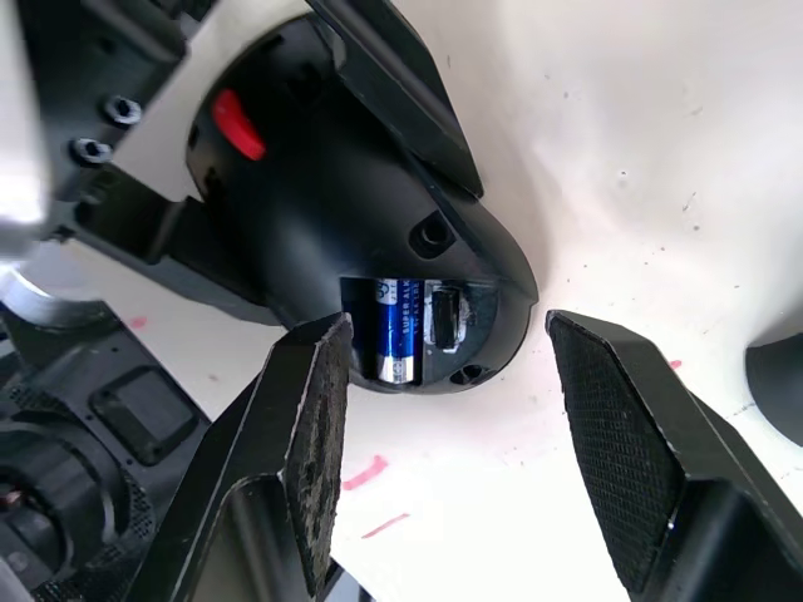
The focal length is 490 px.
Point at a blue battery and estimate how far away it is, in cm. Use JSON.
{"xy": [399, 297], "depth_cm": 12.4}
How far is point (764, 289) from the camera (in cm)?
12.9
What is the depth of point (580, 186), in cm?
13.1
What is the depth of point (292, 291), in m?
0.13
